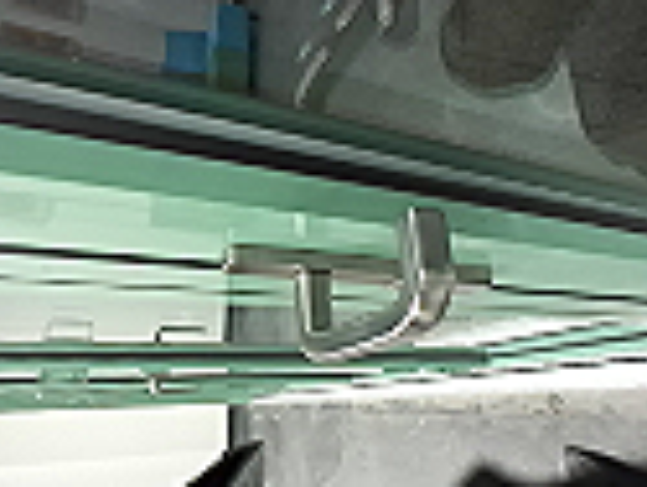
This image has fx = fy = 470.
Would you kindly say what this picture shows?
It is a blurry close-up of a curved, shiny metal handle or bracket on greenish glass-like panels.

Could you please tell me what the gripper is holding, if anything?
The gripper doesn't appear to be holding anything.

How far does the curved handle at column 427, row 282 sit from point column 427, row 256, in cm? Tell me briefly.
Close to 1.2 centimeters.

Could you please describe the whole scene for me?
A curved metal piece sits near the middle, against pale green, glass-like panels with dark lines running across them. Above a dark strip at the top there are blurry dark rounded shapes and a small blue patch. Below are a rough grey surface, a white area and some dark pointed shapes along the bottom edge.

Checking: how far is the curved handle at column 427, row 282 from my camera right now, in cm? Tell me briefly.
Depth: 20.5 centimeters.

how far away is point column 64, row 173 from the camera in this shot
I need it in cm. Tell me briefly.
Around 19.2 centimeters.

